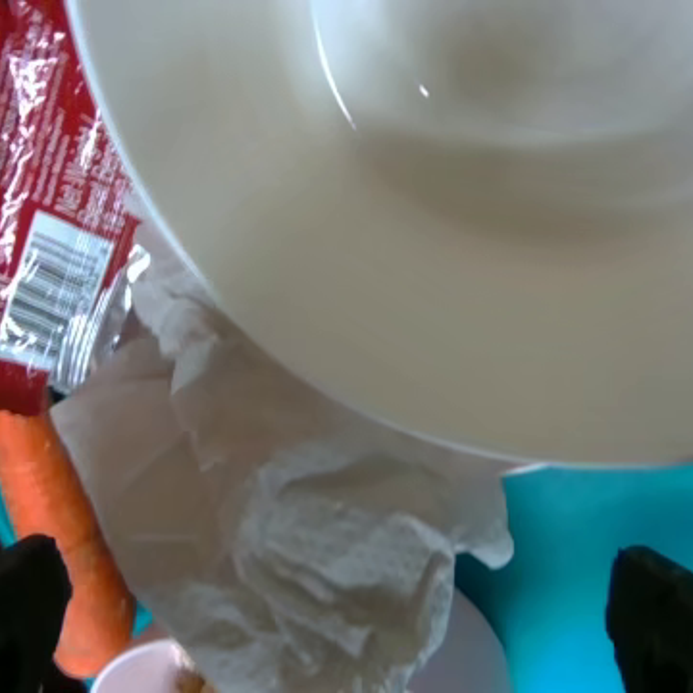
How much farther forward along the gripper's axis is the orange carrot than the fingertips?
(1) 4.3 centimetres
(2) 6.5 centimetres
(3) 9.8 centimetres
(4) 14.9 centimetres
2
From fingertips to the napkin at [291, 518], what's the distance?
1.0 centimetres
